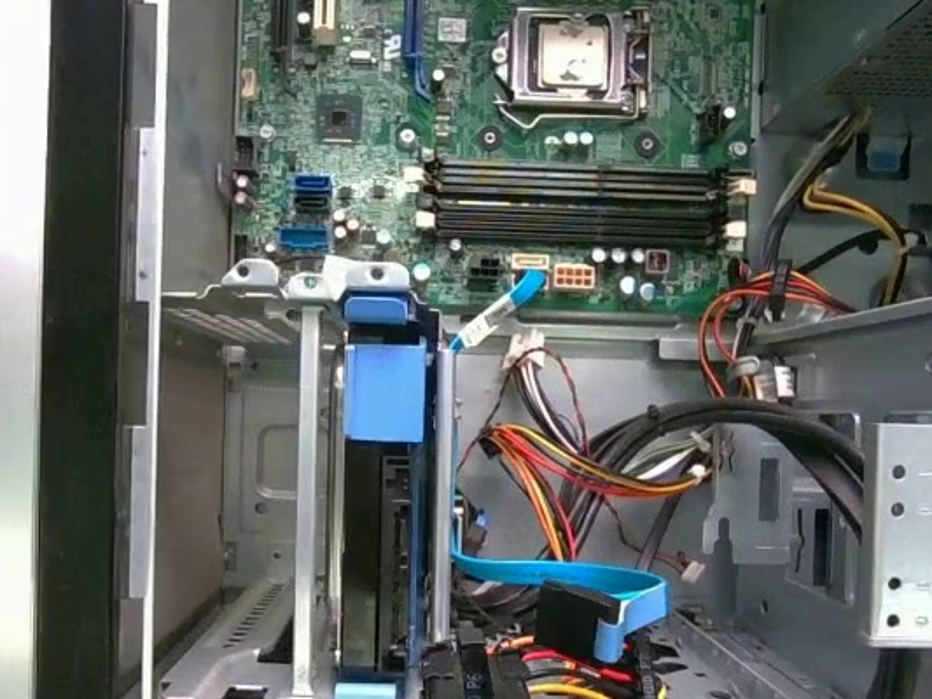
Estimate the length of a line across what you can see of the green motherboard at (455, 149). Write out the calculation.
Physical size ≈ 24.3 cm
Edges: (237, 148), (749, 152)
Size in pixels = sqrt((749 - 237)^2 + (152 - 148)^2) = 512 px
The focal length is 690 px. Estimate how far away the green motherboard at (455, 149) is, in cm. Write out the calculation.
Distance from the camera = focal length * physical size / size in pixels = 690 * 24.3 / 512 = 32.7 cm
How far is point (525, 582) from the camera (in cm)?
23.7
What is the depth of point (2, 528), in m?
0.35
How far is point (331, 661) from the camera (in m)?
0.20
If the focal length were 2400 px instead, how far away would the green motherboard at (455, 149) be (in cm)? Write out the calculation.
Distance from the camera = focal length * physical size / size in pixels = 2400 * 24.3 / 512 = 113.9 cm
